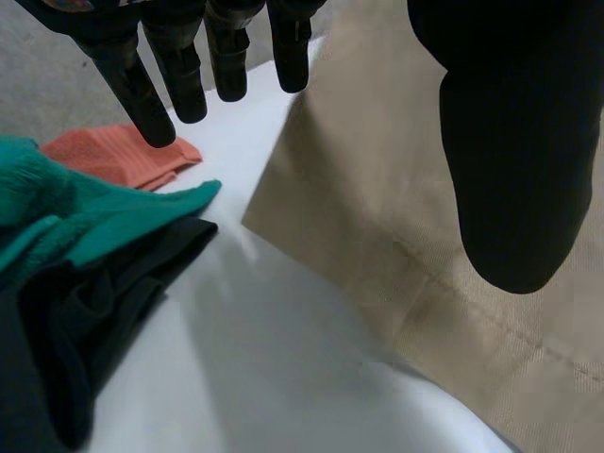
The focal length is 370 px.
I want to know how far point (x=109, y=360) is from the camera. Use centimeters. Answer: Roughly 15.0 cm from the viewpoint.
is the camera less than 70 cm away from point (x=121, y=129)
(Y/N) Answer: Y
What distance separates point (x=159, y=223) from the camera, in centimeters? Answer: The camera is 19.6 cm from point (x=159, y=223).
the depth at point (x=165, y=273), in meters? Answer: Point (x=165, y=273) sits about 0.181 m away.
